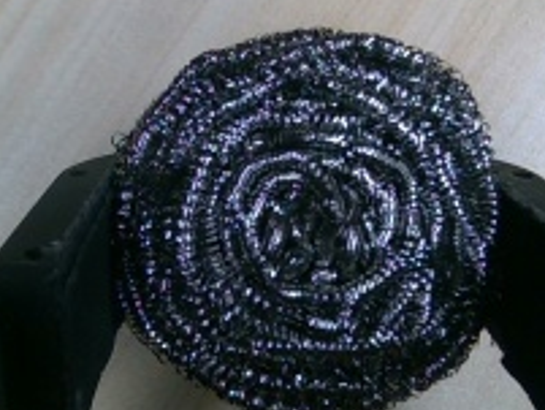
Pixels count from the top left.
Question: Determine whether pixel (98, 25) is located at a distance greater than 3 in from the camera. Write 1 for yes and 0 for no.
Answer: 1

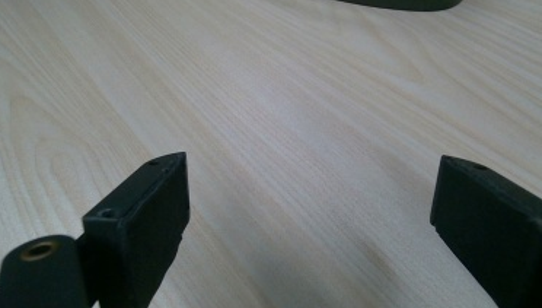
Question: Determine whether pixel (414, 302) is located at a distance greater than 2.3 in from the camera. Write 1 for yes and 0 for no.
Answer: 1

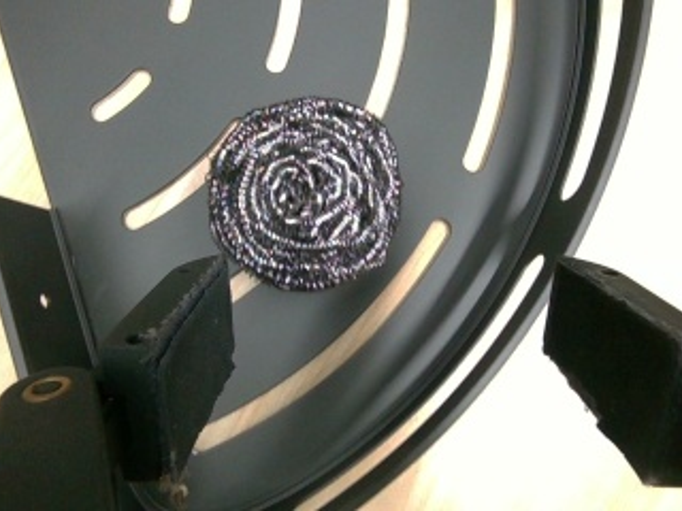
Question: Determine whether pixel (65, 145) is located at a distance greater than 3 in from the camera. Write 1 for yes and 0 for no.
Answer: 1

